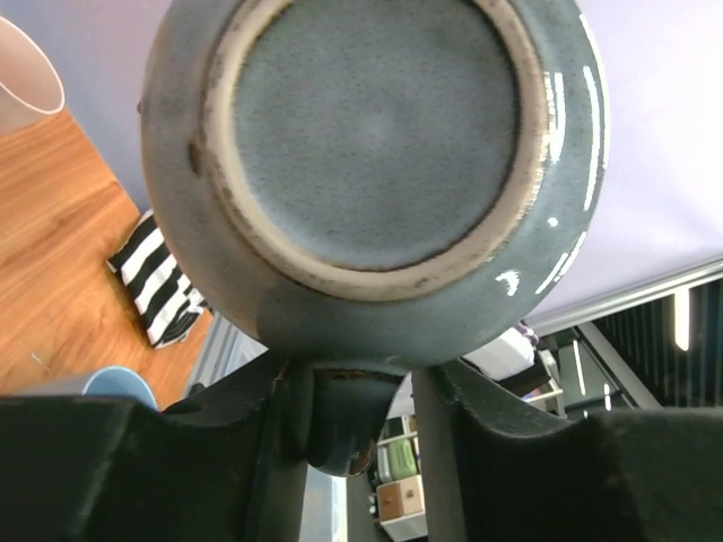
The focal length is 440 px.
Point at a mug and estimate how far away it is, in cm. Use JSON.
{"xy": [375, 169], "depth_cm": 6.8}
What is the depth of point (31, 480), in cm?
3.0
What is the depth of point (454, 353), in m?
0.08
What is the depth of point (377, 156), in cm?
6.8
